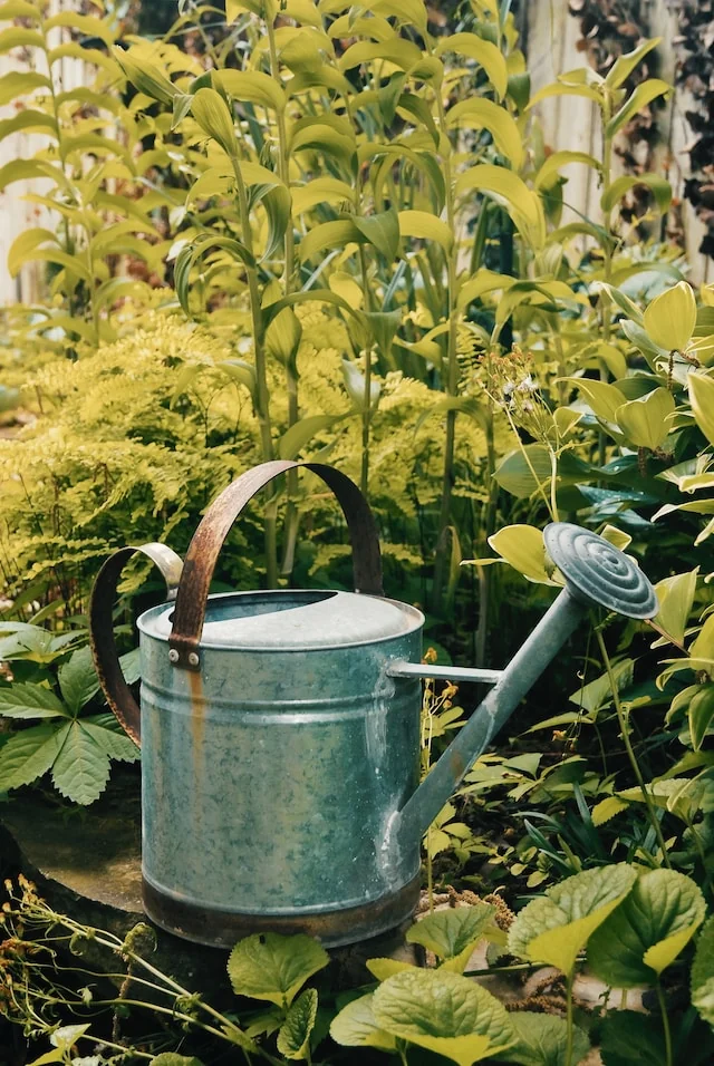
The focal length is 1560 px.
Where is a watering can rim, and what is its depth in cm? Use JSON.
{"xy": [288, 616], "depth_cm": 119.0}
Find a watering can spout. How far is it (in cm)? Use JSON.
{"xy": [529, 662], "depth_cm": 111.2}
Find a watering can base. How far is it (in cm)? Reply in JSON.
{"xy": [286, 924], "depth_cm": 114.7}
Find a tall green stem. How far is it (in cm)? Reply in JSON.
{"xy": [452, 362], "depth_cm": 160.1}
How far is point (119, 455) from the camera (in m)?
1.52
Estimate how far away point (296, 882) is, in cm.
114.0
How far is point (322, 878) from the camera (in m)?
1.15
